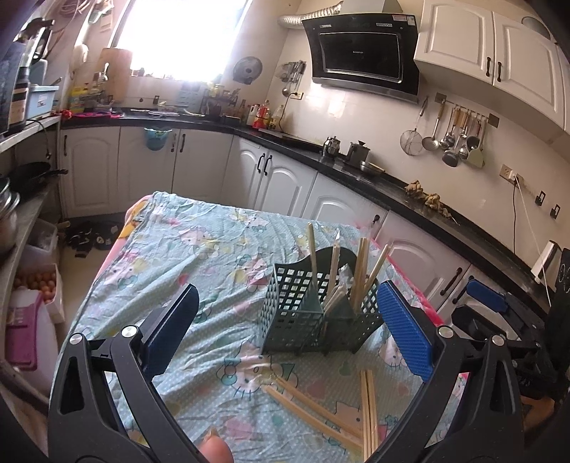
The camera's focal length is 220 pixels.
(1) Given the spot at (337, 104) and the spot at (286, 144), return the one farther from the camera.
[A] the spot at (337, 104) [B] the spot at (286, 144)
Solution: A
(2) Given the spot at (215, 67) and the spot at (288, 181), return the one farther from the camera.
[A] the spot at (215, 67) [B] the spot at (288, 181)
Solution: A
(3) Given the spot at (234, 271) and the spot at (175, 88), return the one farther from the camera.
[A] the spot at (234, 271) [B] the spot at (175, 88)
Solution: B
(4) What's the distance to the spot at (108, 292) from the camera position?
[A] 0.58 m [B] 0.12 m [C] 0.26 m
Solution: C
(5) What is the Euclidean distance between the spot at (337, 104) and the spot at (234, 271)?
[A] 1.54 m [B] 2.91 m
Solution: A
